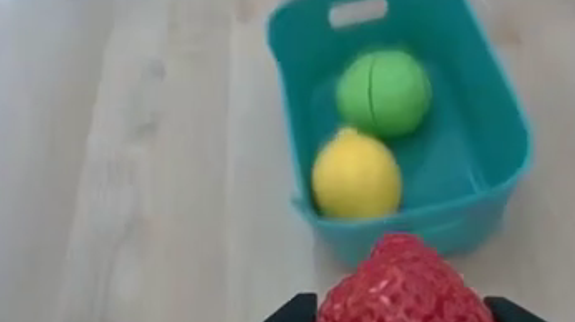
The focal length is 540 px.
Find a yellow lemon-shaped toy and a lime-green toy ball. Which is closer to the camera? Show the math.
Yellow lemon-shaped toy: pixel (354, 166), depth ≈ 24.6 cm
Lime-green toy ball: pixel (384, 85), depth ≈ 27.4 cm
Depths: 24.6 < 27.4
Closer to the camera: yellow lemon-shaped toy
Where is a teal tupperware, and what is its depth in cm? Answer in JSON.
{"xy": [462, 158], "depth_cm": 28.7}
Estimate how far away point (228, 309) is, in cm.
26.5
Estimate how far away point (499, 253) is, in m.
0.26
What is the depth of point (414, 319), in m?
0.08
